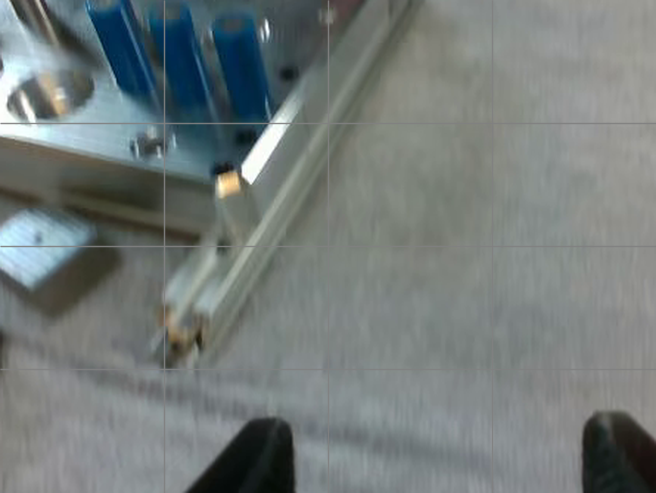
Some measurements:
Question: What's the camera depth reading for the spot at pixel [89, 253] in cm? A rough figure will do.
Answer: 41 cm

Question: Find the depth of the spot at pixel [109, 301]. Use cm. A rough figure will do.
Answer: 42 cm

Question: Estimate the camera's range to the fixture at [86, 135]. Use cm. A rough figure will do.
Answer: 41 cm

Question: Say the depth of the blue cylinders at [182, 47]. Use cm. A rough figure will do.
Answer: 39 cm

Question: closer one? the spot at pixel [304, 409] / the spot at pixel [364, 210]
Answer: the spot at pixel [304, 409]

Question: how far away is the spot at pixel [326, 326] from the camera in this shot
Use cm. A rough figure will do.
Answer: 40 cm

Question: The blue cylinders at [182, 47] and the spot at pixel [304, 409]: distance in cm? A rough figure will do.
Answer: 16 cm

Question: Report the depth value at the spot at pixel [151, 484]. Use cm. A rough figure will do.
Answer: 36 cm

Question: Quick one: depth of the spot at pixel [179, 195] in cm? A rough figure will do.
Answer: 40 cm

